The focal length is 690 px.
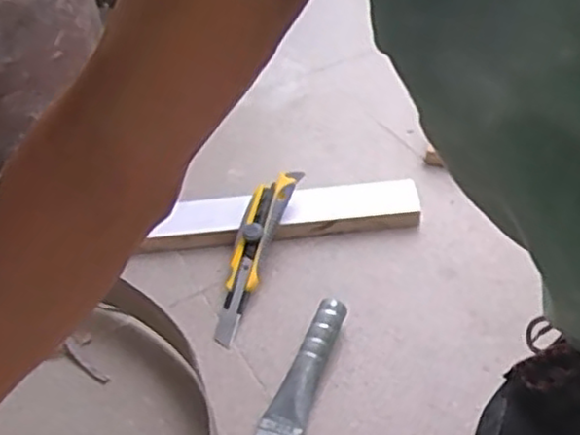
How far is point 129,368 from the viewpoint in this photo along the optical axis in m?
0.60

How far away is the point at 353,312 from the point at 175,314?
168mm

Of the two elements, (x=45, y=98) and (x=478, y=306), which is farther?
(x=45, y=98)

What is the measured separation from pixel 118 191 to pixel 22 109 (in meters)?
0.58

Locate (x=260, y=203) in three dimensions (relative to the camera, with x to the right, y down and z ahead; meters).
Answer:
(-0.030, -0.013, 0.711)

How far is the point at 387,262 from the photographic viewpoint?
680mm

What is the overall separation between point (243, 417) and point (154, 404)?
78 millimetres

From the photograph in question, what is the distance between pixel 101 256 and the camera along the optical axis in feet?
1.21

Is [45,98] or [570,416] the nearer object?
[570,416]

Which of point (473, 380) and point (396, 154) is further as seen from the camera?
point (396, 154)

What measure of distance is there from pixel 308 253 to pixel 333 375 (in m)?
0.15

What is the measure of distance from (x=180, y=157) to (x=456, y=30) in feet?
0.57

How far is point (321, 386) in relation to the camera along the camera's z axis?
57.2 cm

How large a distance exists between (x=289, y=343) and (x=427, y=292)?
0.14 m

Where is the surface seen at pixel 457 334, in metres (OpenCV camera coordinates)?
(0.149, 0.104, 0.604)

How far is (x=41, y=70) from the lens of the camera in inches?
33.77

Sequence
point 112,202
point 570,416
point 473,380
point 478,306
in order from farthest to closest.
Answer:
point 478,306
point 473,380
point 570,416
point 112,202

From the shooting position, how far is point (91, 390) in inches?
23.64

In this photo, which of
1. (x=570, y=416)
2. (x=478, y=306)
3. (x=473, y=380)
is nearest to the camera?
(x=570, y=416)

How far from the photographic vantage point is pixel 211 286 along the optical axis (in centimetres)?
67.6

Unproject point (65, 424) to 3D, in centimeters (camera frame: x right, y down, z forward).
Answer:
(-18.8, 17.5, 57.7)

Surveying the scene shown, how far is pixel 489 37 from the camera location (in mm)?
177

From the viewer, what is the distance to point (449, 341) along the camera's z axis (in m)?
0.60
